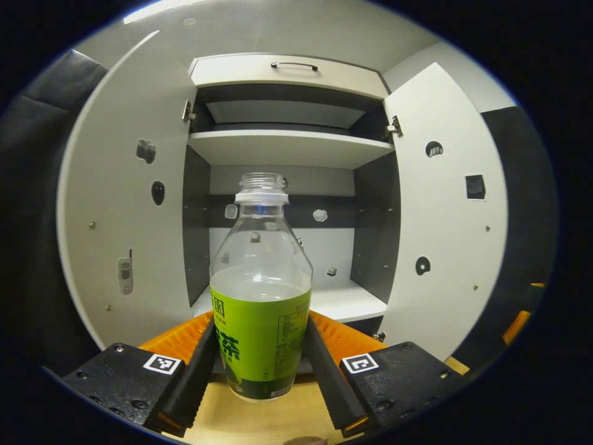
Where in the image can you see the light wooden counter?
(262, 419)

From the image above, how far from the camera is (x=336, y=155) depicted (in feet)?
1.633

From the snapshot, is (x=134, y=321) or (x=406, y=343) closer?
(x=406, y=343)

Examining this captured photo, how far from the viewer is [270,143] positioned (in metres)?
0.417

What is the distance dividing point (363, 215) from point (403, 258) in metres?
0.251

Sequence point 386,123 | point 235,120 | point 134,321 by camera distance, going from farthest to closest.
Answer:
1. point 235,120
2. point 386,123
3. point 134,321

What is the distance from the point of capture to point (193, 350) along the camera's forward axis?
73mm

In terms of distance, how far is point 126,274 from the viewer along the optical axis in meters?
0.149

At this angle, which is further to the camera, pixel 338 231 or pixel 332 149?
pixel 338 231

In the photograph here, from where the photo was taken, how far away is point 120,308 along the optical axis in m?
0.124

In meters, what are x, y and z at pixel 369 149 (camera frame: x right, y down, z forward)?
(0.186, -0.200, 0.437)

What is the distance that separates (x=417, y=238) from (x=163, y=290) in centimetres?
46.1

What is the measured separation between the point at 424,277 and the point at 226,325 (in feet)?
1.176

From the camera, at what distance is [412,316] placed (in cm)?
30.6

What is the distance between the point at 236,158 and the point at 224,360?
534mm

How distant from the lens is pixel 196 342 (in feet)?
0.269

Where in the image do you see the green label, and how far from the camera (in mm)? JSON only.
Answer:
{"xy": [261, 338], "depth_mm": 89}

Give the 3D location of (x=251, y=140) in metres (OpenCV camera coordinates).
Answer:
(-0.091, -0.203, 0.388)

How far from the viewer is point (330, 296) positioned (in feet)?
1.698
